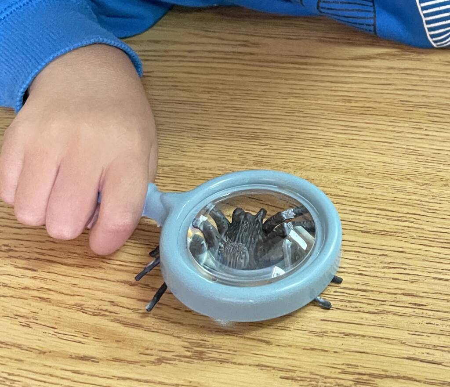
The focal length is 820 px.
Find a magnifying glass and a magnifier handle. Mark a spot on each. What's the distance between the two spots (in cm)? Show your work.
Magnifying glass: pixel (245, 244), depth ≈ 32.7 cm
Magnifier handle: pixel (152, 205), depth ≈ 34.5 cm
Gap in the image plane ≈ 4.2 cm
Depth gap = 34.5 − 32.7 = 1.8 cm
Distance = √(gap in the image plane² + depth gap²) = √(4.2² + 1.8²) = 4.6 cm
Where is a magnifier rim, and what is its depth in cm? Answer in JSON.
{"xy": [247, 295], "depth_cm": 29.8}
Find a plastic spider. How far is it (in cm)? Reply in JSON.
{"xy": [244, 241], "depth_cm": 32.7}
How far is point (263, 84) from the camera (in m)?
0.442
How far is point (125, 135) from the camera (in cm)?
36.2
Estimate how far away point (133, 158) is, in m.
0.355
